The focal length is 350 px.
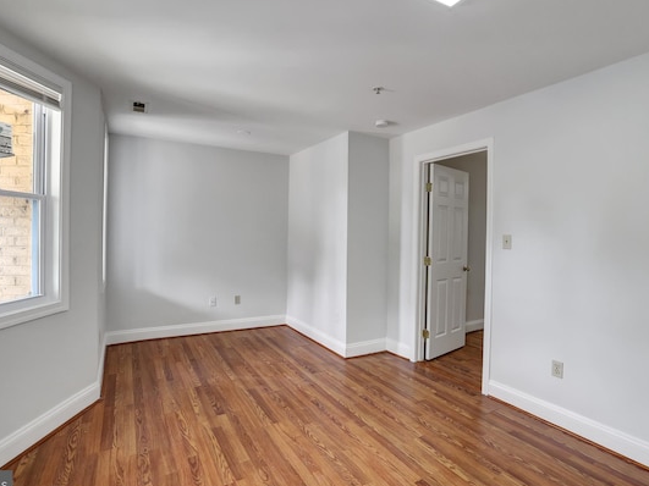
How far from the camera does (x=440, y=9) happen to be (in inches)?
64.8

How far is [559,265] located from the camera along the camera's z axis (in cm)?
248

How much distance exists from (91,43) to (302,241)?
3091 mm

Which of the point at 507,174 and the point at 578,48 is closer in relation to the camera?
the point at 578,48

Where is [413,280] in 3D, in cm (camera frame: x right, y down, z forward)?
(93, 39, 366)

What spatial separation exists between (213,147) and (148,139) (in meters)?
0.75

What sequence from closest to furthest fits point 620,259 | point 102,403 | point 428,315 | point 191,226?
point 620,259 → point 102,403 → point 428,315 → point 191,226

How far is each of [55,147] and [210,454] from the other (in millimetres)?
2192

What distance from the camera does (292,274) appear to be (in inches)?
192

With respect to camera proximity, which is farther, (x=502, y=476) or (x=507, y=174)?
(x=507, y=174)

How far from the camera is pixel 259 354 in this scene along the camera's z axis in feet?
12.4

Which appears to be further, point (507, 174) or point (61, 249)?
point (507, 174)

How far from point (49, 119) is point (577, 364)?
3878 mm

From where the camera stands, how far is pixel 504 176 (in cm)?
282

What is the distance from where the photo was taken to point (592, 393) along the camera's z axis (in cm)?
230

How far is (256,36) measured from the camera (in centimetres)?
188

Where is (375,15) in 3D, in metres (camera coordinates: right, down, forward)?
(0.25, -1.12, 1.69)

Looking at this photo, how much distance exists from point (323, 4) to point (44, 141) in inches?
78.5

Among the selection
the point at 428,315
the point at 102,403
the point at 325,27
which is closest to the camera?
the point at 325,27

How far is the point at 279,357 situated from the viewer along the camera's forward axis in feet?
12.2

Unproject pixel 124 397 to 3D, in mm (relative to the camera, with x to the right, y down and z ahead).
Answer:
(-1584, 1219, 2741)

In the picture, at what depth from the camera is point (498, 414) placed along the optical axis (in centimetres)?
263

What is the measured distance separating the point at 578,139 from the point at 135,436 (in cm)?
352
